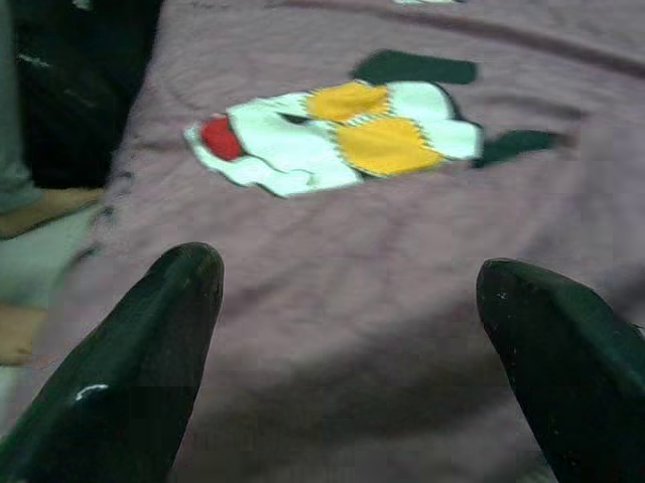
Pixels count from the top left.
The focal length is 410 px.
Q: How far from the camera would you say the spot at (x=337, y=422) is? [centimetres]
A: Estimated at 13.3 centimetres.
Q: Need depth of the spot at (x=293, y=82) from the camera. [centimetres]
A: The camera is 35.8 centimetres from the spot at (x=293, y=82).
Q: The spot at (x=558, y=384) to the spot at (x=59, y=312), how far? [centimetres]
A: Roughly 18.8 centimetres in a straight line.
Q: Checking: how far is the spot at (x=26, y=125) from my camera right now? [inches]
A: Approximately 33.5 inches.
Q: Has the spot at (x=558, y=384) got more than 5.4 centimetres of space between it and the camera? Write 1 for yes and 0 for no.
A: 1
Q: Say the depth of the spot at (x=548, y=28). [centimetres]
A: Approximately 45.0 centimetres.
